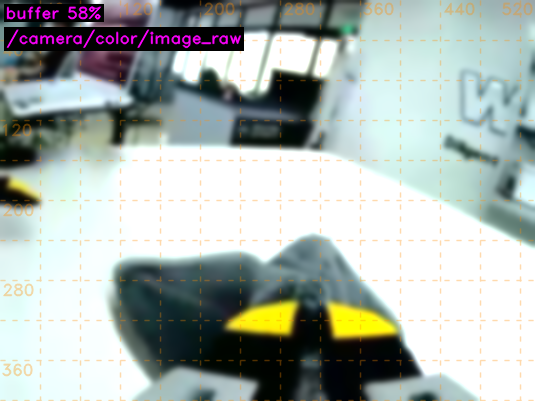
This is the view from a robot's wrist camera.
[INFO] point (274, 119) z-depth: 2.54 metres.
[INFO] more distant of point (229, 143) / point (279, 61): Point (279, 61).
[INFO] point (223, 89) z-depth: 2.58 metres.
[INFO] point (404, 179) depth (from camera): 2.53 metres.
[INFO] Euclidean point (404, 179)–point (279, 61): 2.85 metres.
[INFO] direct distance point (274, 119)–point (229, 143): 0.49 metres.
